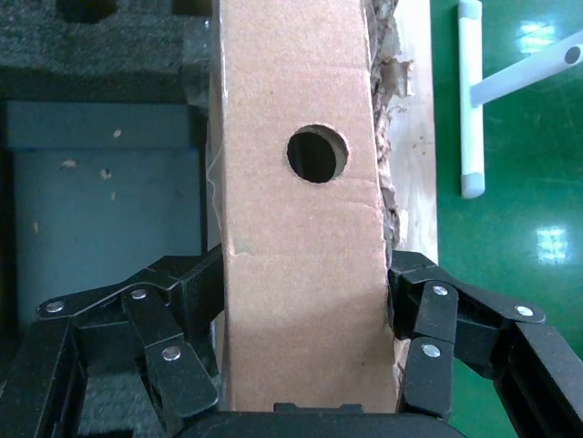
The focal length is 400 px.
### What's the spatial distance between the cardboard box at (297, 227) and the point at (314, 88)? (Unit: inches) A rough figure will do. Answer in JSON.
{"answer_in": 2}

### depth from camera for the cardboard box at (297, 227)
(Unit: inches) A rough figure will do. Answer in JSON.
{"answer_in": 5}

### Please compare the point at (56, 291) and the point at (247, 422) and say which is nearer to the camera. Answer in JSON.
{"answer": "point at (247, 422)"}

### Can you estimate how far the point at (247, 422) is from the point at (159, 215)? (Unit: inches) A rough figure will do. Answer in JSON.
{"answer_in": 13}

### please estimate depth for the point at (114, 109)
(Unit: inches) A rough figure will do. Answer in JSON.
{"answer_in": 14}

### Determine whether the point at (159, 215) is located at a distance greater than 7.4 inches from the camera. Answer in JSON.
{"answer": true}

